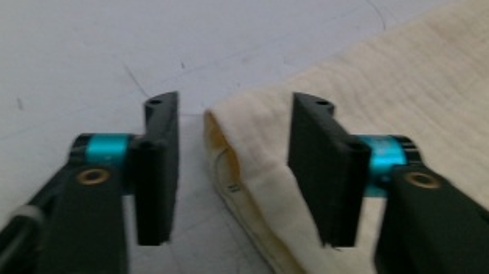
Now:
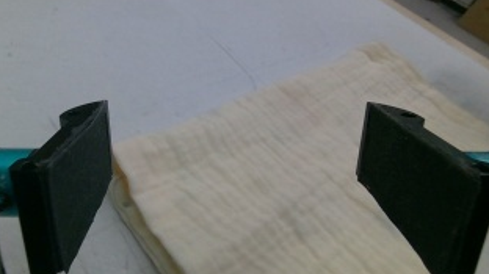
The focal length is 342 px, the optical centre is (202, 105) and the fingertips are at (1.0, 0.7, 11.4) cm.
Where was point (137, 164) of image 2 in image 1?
[247, 134]
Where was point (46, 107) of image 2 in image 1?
[120, 53]
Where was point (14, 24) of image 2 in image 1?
out of view
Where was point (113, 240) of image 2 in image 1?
[218, 236]
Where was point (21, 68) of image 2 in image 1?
[87, 3]
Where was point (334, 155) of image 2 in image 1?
out of view
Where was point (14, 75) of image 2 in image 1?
[81, 13]
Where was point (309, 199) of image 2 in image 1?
out of view
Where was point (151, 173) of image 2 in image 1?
[265, 145]
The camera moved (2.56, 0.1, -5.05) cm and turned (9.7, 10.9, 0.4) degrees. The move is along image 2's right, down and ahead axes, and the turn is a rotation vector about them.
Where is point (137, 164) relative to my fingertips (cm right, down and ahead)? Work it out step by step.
In image 1: (247, 134)
Lens distortion: small
With the camera's turn undone = (247, 134) rotated by (-9.7, -10.9, -0.4) degrees = (182, 193)
Disparity in x = 182 - 137 = 45 px
Pixels from centre = 182 - 202 = -20 px
Depth = (focal length * move right - pixels from centre * move ahead) / disparity = (342 * 2.56 - (-20) * (-5.05)) / 45 = (875.52 - 101) / 45 = 774.52 / 45 = 17.2 cm
Right of the camera = (x - centre x) * depth / focal length = (137 - 202) * 17.2 / 342 = -3.3 cm
Down from the camera = (y - centre y) * depth / focal length = (164 - 105) * 17.2 / 342 = 3.0 cm
Offset = (right, down, depth) - fingertips = (-3.3, 3.0, 17.2) - (1.0, 0.7, 11.4) = (-4.3, 2.3, 5.8) cm
Between the fingers? no
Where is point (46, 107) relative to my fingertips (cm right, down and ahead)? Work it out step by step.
In image 1: (120, 53)
Lens distortion: small
With the camera's turn undone = (120, 53) rotated by (-9.7, -10.9, -0.4) degrees = (48, 111)
Disparity in y = 111 - 107 = 4 px, too small to triangulate
Estimated depth: about 19.0 cm
Right of the camera = (x - centre x) * depth / focal length = (46 - 202) * 19.0 / 342 = -8.7 cm
Down from the camera = (y - centre y) * depth / focal length = (107 - 105) * 19.0 / 342 = 0.1 cm
Offset = (right, down, depth) - fingertips = (-8.7, 0.1, 19.0) - (1.0, 0.7, 11.4) = (-9.7, -0.6, 7.6) cm
Between the fingers? no
